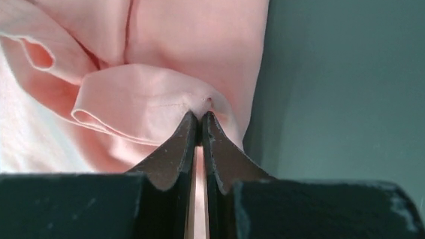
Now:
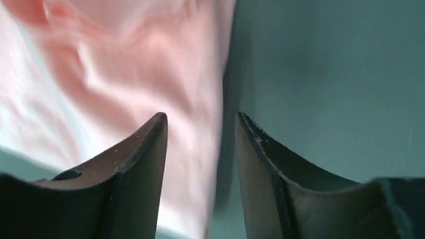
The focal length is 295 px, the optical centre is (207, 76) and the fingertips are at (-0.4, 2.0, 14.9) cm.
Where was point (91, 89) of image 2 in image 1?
[114, 156]
